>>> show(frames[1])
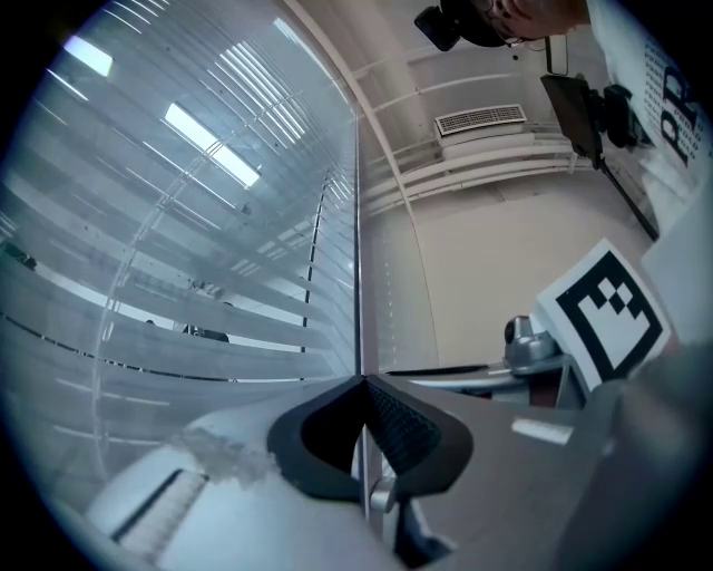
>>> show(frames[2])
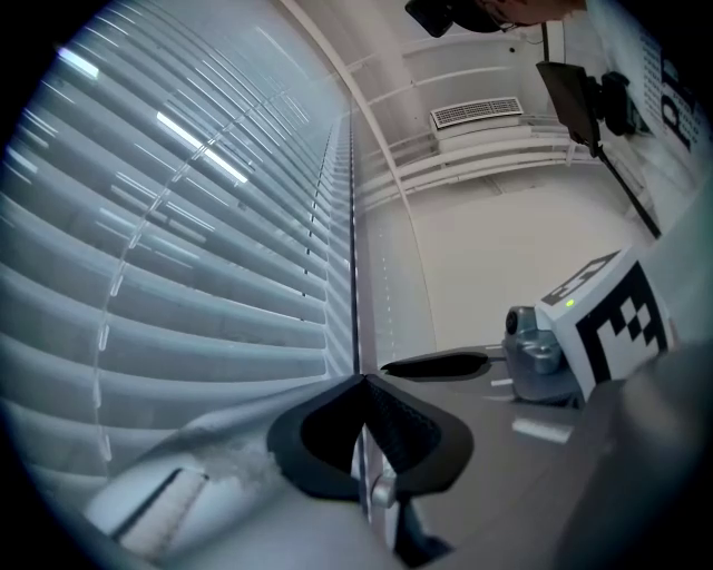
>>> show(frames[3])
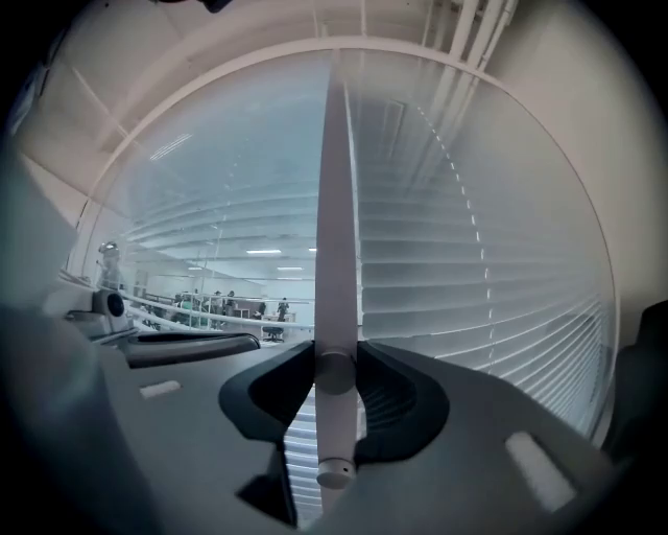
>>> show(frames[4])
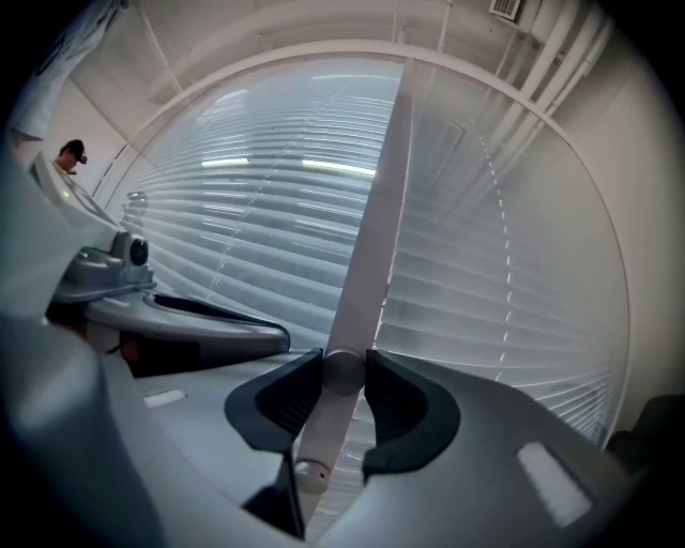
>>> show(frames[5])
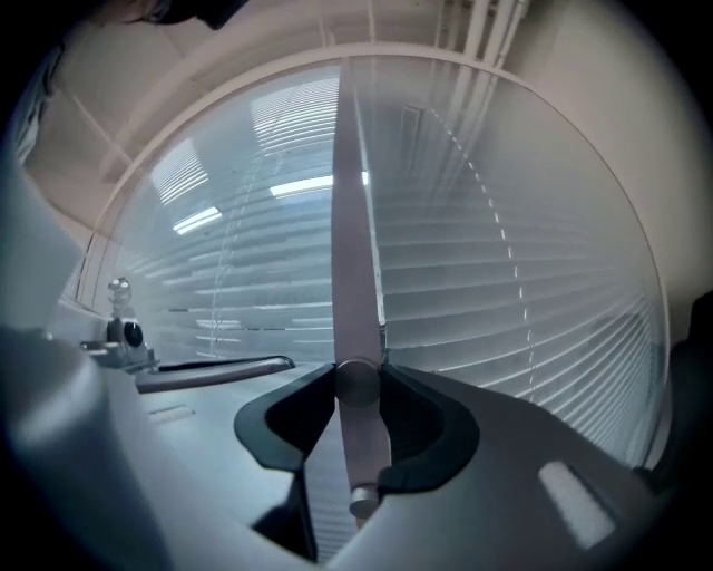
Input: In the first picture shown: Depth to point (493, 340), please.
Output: Estimated at 1.061 m.
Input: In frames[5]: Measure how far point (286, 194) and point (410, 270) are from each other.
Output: 0.186 m
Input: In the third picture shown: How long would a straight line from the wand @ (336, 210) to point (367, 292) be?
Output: It's about 0.079 m.
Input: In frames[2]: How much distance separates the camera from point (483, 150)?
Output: Its depth is about 1.087 m.
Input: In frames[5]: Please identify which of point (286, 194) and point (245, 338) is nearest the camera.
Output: It looks like point (245, 338) is nearer.
